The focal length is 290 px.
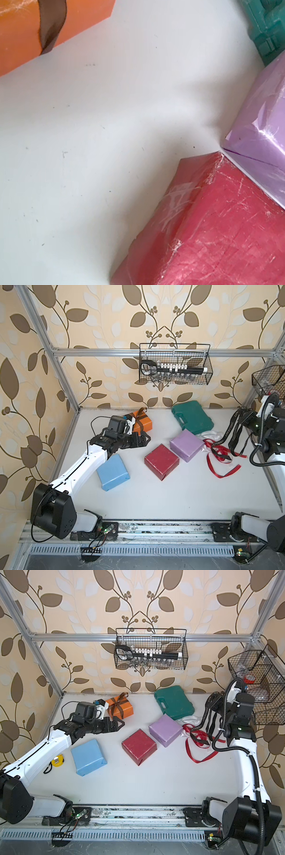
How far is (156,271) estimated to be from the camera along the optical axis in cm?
21.0

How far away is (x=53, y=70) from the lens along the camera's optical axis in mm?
297

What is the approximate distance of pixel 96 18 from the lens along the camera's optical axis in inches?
11.91

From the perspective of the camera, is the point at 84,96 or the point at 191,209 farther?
the point at 84,96

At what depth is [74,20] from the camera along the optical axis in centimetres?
27.6

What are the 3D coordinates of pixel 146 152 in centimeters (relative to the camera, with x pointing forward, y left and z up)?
(30.7, -0.7, -1.0)

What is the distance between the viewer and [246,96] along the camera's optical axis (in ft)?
1.192

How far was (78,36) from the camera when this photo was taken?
312 millimetres

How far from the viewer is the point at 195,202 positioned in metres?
0.230

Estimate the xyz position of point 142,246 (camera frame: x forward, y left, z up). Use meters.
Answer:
(0.245, -0.002, -0.080)

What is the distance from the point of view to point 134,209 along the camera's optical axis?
0.291m

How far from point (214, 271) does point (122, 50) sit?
224mm

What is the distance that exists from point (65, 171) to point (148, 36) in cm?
16.2

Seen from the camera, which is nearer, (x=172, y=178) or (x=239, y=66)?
(x=172, y=178)

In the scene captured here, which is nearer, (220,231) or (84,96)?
(220,231)

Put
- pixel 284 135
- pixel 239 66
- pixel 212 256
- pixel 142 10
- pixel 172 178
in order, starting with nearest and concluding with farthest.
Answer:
pixel 212 256, pixel 284 135, pixel 172 178, pixel 142 10, pixel 239 66

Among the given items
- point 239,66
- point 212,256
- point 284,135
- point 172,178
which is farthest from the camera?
point 239,66

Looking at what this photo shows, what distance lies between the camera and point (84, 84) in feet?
0.993

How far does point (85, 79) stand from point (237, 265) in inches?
8.37

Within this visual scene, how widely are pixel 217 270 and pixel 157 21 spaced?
0.851ft

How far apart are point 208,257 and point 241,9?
1.070ft

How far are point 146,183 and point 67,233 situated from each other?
0.080 metres

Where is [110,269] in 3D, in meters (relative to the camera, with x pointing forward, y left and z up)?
(0.274, 0.025, -0.107)
